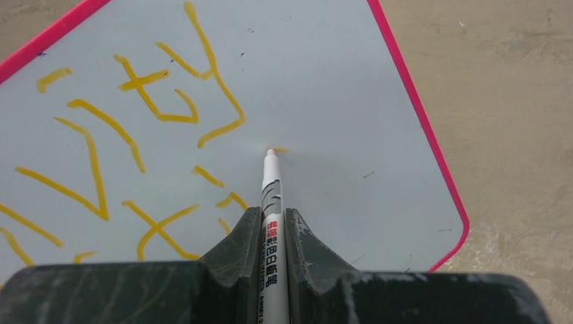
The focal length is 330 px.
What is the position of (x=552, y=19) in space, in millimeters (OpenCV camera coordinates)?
(295, -158, 367)

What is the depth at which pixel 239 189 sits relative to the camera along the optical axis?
178 mm

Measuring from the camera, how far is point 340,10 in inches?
6.29

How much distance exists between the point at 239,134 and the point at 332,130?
0.05 m

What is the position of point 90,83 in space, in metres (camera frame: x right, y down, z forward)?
(-0.082, -0.033, 0.135)

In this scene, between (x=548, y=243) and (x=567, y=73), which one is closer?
(x=548, y=243)

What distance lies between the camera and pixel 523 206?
1.009 feet

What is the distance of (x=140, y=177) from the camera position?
15.7 cm

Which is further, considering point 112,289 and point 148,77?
point 148,77

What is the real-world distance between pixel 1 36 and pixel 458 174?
2.473ft

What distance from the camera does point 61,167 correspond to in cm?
14.4

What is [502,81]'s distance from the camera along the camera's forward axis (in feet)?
1.16

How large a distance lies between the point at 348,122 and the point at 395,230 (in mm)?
96

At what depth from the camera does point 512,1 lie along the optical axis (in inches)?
15.13

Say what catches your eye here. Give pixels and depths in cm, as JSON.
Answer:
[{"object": "marker", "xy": [269, 190], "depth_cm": 14.4}]

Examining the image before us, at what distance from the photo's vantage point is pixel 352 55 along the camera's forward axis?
0.560ft

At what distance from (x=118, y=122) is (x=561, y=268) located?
358mm

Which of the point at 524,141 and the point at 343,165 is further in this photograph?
the point at 524,141
